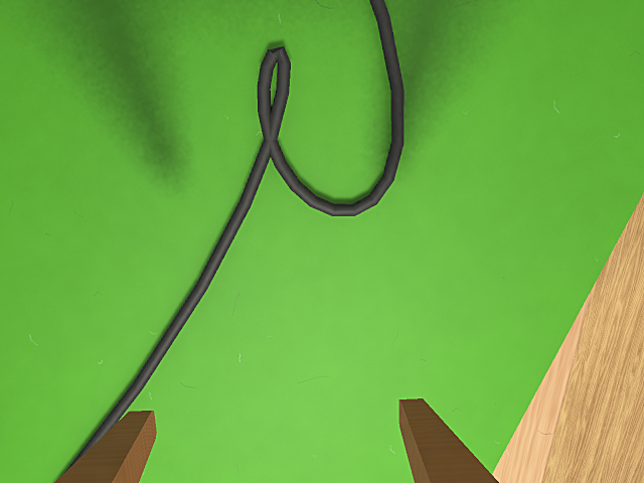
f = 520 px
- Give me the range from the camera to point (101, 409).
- ~24.1 cm.
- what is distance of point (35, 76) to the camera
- ~20.2 cm.
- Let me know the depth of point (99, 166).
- ~21.2 cm.
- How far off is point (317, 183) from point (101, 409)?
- ~14.4 cm.
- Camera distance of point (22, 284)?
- ~22.3 cm.
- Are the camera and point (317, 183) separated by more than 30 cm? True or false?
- False.
